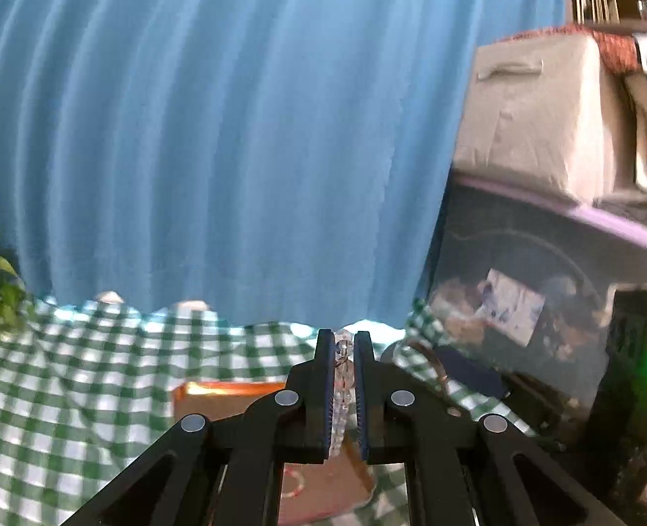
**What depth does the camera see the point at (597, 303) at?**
14.0 inches

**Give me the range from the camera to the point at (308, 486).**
12.2 inches

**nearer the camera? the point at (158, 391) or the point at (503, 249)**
The point at (158, 391)

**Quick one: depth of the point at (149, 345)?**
19.4 inches

